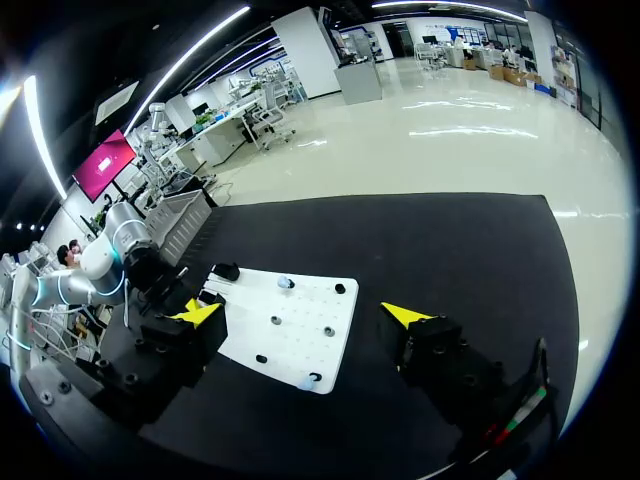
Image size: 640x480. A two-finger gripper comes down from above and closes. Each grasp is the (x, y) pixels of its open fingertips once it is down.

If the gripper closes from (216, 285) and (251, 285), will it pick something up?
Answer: No

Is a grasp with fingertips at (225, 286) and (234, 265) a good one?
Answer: Yes

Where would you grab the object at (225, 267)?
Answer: [[214, 277], [247, 277]]

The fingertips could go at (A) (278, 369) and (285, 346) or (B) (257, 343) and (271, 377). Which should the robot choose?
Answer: B

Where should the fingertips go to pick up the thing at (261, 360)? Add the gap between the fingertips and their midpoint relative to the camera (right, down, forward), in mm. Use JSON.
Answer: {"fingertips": [[259, 370], [267, 348]], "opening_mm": 34, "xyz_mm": [-61, 173, 248]}

